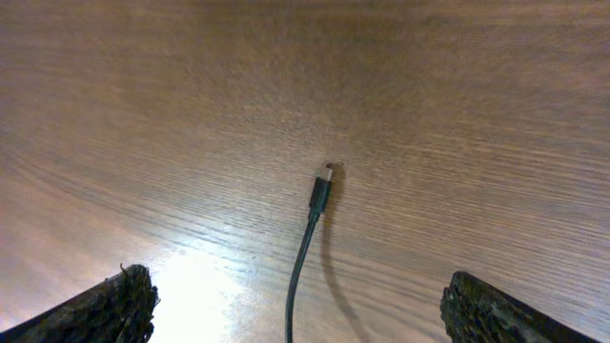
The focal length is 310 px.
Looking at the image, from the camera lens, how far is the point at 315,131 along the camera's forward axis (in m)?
0.184

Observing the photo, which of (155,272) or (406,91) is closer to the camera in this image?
(406,91)

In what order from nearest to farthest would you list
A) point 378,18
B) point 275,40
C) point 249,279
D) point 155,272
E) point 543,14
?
point 543,14 < point 378,18 < point 275,40 < point 249,279 < point 155,272

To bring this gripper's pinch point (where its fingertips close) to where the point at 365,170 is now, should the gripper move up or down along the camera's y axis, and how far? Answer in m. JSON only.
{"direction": "up", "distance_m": 0.035}

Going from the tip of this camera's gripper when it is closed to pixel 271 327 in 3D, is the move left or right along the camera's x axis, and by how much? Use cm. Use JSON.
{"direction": "left", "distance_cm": 2.1}

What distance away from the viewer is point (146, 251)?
266 millimetres

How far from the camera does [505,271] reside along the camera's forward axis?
0.483 ft

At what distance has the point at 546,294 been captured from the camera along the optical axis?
0.141m

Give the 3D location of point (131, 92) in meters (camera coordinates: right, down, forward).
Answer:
(-0.141, -0.064, 0.253)

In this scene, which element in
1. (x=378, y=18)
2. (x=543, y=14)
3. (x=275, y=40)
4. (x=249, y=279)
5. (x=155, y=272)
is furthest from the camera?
(x=155, y=272)

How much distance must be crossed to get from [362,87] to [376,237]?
84 millimetres

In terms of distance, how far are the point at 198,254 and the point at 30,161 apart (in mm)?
256

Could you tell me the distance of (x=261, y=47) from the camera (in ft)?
0.636

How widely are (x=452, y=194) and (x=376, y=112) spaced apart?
2.24 inches

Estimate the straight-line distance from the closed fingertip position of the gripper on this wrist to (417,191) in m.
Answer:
0.093

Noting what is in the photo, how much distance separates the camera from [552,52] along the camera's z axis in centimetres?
13.1

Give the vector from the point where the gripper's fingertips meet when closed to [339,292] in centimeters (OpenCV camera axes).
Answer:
(2.3, 3.9, 9.3)

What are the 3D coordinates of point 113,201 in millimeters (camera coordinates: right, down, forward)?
(-171, 28, 279)

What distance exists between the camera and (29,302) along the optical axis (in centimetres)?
37.7

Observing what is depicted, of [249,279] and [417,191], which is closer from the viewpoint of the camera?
[417,191]

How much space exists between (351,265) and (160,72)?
7.76 inches

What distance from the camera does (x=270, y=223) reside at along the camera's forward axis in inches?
8.06

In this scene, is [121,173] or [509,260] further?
[121,173]

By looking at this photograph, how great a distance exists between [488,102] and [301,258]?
13.0 cm

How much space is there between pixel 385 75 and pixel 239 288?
0.172m

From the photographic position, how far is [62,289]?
1.108 feet

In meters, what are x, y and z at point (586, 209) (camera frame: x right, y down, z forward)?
(0.122, 0.017, 0.131)
